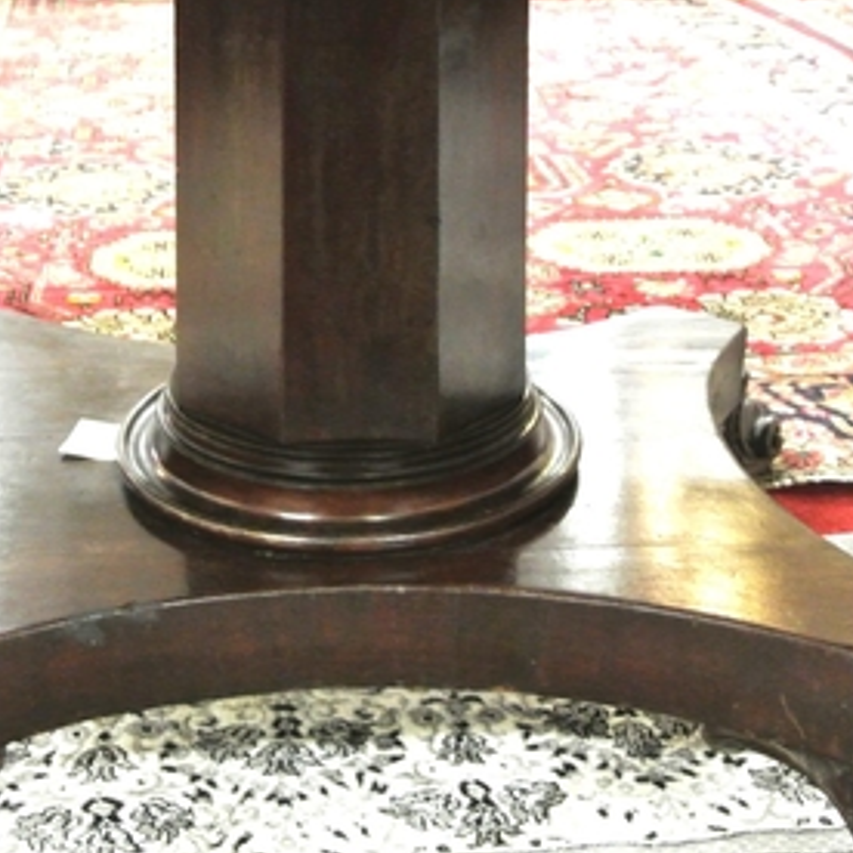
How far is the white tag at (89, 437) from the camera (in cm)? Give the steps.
Edge pixels: (59, 446), (119, 446)
Real size ≈ 3.8 cm
Apparent size = 119 - 59 = 60 px
Focal length ≈ 1790 px
Distance from the camera = focal length × real size / apparent size = 1790 × 3.8 / 60 = 113.4 cm
